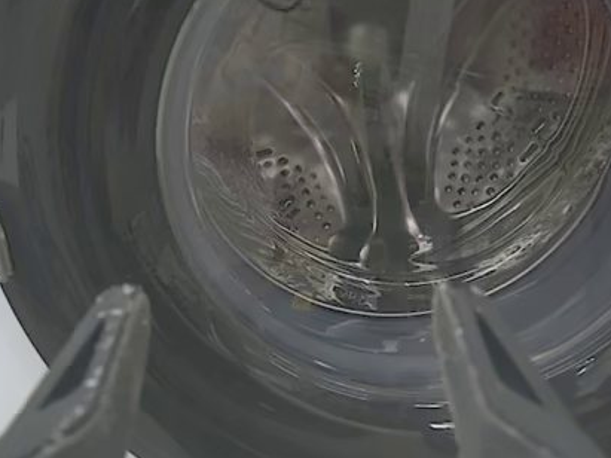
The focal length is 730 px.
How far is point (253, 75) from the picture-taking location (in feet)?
1.435

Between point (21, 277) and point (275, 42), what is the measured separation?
201 millimetres

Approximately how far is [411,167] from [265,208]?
9.9 cm

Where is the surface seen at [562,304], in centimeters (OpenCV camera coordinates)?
(16.6, 4.9, 46.9)

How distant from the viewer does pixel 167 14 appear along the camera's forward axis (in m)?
0.386

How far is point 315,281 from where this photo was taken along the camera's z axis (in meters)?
0.502

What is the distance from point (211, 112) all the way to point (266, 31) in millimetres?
57

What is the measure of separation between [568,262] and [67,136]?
1.049ft

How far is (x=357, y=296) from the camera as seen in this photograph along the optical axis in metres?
0.508

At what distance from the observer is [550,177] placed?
1.547 feet

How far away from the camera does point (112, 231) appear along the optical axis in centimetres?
42.4

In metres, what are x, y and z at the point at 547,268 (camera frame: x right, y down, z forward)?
(0.162, 0.026, 0.485)

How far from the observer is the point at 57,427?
0.270 ft

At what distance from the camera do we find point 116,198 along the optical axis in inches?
16.53

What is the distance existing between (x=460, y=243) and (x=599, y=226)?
90 millimetres

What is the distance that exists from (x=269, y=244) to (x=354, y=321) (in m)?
0.081

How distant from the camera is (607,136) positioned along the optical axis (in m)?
0.445

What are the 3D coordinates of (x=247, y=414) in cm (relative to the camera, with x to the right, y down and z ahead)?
(-3.8, 12.0, 46.9)
